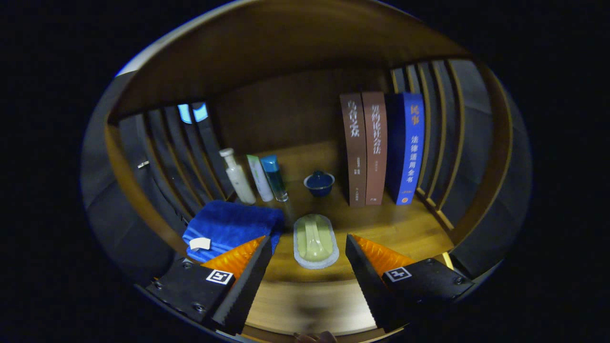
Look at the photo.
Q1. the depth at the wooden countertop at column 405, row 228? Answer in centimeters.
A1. Roughly 24.4 centimeters.

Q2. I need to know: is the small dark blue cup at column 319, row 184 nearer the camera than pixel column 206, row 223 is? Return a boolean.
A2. false

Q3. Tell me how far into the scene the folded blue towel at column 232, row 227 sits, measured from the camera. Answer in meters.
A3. Roughly 0.250 meters.

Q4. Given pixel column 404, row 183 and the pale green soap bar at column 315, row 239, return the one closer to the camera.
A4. The pale green soap bar at column 315, row 239 is closer.

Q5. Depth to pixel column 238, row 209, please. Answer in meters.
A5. It's roughly 0.292 meters from the lens.

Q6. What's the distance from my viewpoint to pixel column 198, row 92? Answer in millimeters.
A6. 240 millimeters from the camera.

